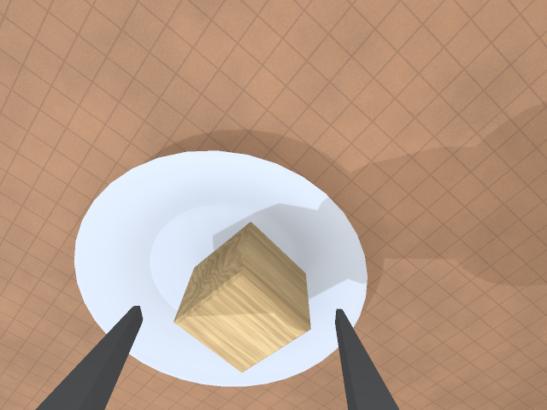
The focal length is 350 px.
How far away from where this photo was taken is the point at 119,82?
0.158 metres

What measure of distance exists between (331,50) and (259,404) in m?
0.236

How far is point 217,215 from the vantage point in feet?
0.598

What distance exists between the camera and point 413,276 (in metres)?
0.201

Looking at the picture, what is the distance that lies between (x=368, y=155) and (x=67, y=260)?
0.176m

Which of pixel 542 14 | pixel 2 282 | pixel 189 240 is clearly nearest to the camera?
pixel 542 14

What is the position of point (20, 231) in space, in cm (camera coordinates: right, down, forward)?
(-13.9, 1.5, 19.4)

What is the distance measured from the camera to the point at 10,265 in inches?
8.06

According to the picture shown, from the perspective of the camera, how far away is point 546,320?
0.213m

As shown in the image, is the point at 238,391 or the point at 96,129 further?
the point at 238,391

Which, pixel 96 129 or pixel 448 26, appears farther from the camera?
pixel 96 129

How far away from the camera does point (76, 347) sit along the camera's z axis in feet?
0.764

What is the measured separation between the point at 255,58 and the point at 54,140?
0.105m

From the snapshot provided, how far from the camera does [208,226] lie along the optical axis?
0.185 metres

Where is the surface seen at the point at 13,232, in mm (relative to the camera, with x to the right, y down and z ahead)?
(-143, 15, 195)

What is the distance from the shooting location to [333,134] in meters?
0.166

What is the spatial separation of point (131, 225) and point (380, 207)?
127mm
